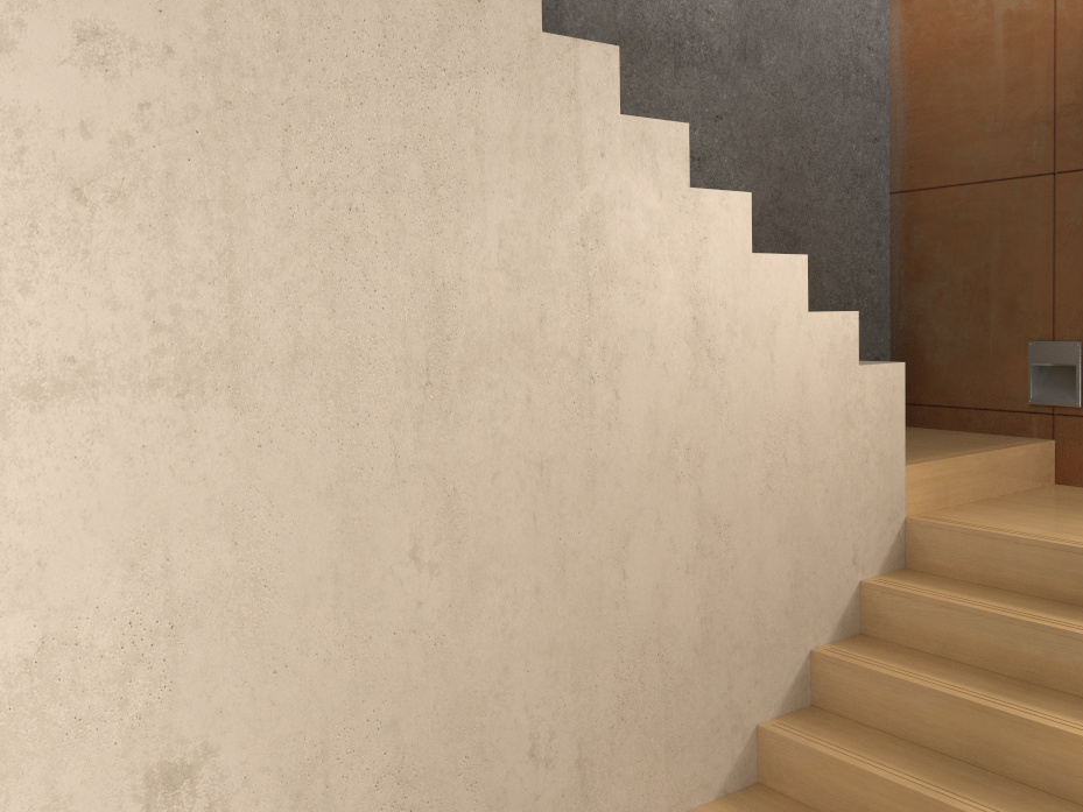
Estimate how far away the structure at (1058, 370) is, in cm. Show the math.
Opposite edges: (1055, 341), (1056, 406)
Real size ≈ 26.3 cm
Size in pixels = √((1056 - 1055)² + (406 - 341)²) = 65 px
Focal length ≈ 1030 px
Depth = focal length · real size / size in pixels = 1030 · 26.3 / 65 = 416.8 cm
